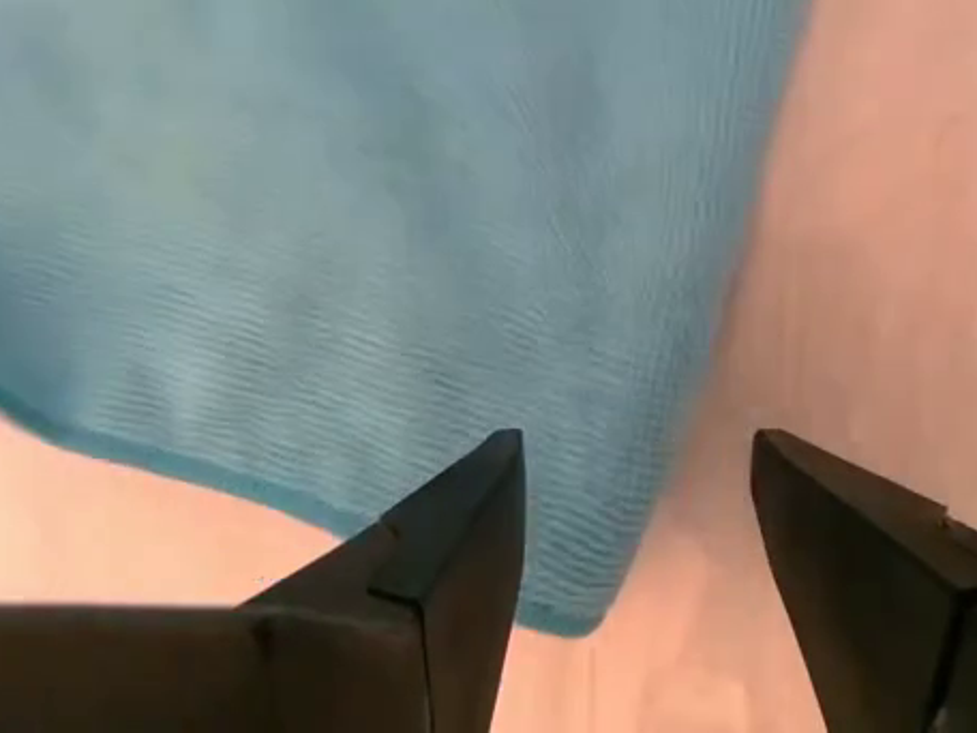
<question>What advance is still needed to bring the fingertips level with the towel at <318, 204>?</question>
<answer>approximately 2.0 inches</answer>
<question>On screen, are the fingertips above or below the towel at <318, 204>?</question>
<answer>below</answer>
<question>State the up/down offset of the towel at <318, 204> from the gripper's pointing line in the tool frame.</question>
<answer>up: 1.4 inches</answer>
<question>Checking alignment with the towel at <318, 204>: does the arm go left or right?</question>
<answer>left</answer>
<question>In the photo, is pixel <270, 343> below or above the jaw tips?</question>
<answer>above</answer>
